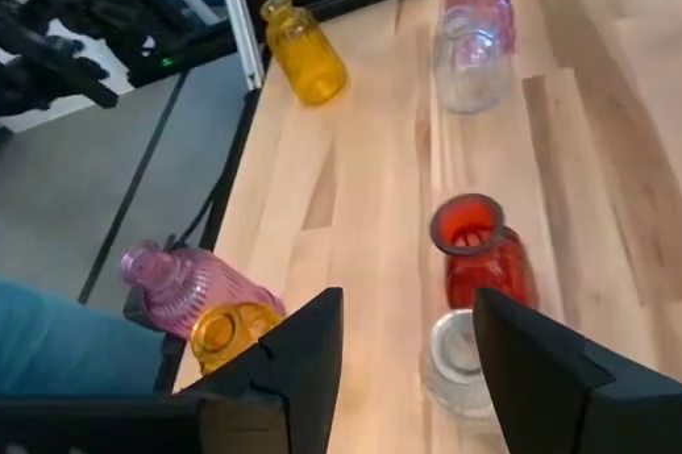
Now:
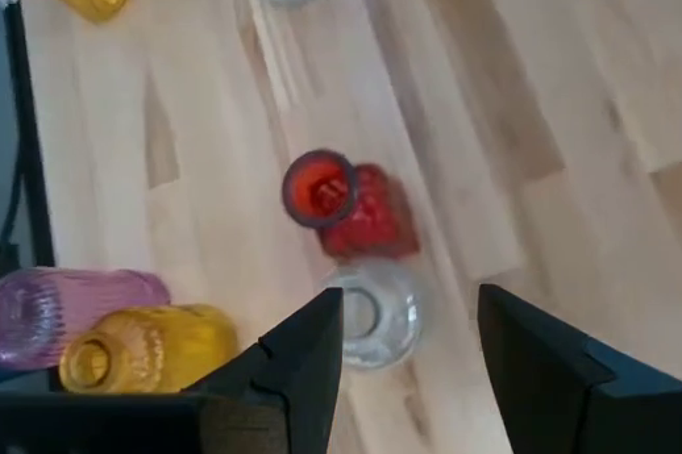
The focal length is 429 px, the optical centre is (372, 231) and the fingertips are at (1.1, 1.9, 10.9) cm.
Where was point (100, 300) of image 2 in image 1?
[235, 296]
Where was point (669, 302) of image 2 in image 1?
out of view
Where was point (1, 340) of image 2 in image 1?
[162, 293]
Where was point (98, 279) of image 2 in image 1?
[240, 280]
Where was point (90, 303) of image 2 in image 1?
[227, 295]
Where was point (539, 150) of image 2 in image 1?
out of view
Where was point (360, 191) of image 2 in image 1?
[502, 240]
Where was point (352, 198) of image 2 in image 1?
[493, 240]
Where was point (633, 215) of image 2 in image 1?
out of view
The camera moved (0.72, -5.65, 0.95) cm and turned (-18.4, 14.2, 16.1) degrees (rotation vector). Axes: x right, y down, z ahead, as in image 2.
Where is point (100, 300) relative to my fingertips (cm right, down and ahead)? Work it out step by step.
In image 1: (235, 296)
Lens distortion: small
With the camera's turn undone = (235, 296) rotated by (18.4, -14.2, -16.1) degrees = (115, 213)
Shift in y = 213 − 300 = -87 px
Pixels from centre = 213 − 231 = -18 px
Depth = (focal length × move down − pixels from centre × move ahead) ÷ shift = (429 × (-5.65) − (-18) × 0.95) ÷ (-87) = (-2423.85 − (-17.1)) ÷ (-87) = -2406.75 ÷ (-87) = 27.7 cm
Right of the camera ≈ -17.8 cm
Down from the camera ≈ 4.5 cm
From the fingertips = (right, down, depth) − fingertips = (-17.8, 4.5, 27.7) − (1.1, 1.9, 10.9) = (-18.9, 2.6, 16.8) cm
If I closed now, would that point be between the fingertips? no
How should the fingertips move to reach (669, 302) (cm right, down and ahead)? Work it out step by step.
In image 1: out of view, so can't triangulate
Estimated depth ≈ 24.9 cm
Right of the camera ≈ 17.5 cm
Down from the camera ≈ 4.1 cm
From the fingertips = (right, down, depth) − fingertips = (17.5, 4.1, 24.9) − (1.1, 1.9, 10.9) = (16.4, 2.2, 14.0) cm
If I closed now, would that point be between the fingertips? no
